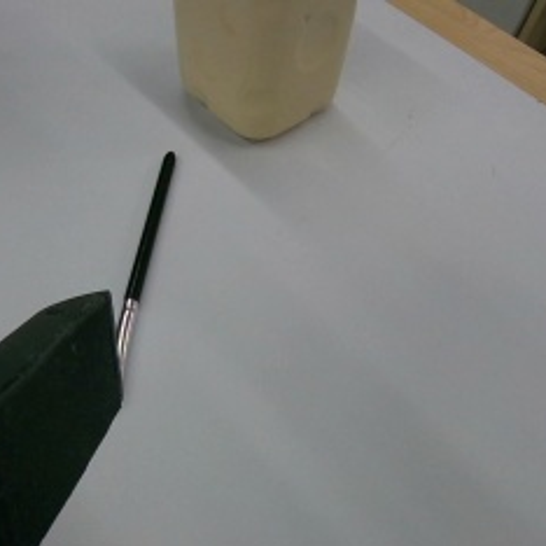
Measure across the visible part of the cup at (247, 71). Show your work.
True size ≈ 9.7 cm
Edges: (180, 71), (339, 71)
Apparent size = 339 − 180 = 159 px
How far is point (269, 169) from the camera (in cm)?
30.5
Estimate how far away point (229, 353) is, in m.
0.239
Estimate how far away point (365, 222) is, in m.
0.293
